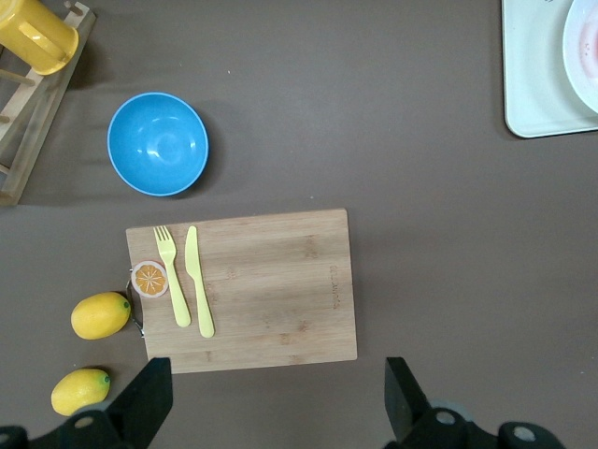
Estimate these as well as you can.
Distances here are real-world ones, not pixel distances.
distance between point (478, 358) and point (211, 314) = 42.6cm
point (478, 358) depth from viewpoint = 57.0cm
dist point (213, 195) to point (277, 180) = 9.8cm
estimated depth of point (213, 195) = 54.0cm
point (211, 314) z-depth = 55.5cm
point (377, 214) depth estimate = 54.0cm
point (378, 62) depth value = 50.8cm
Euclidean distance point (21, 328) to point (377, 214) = 59.5cm
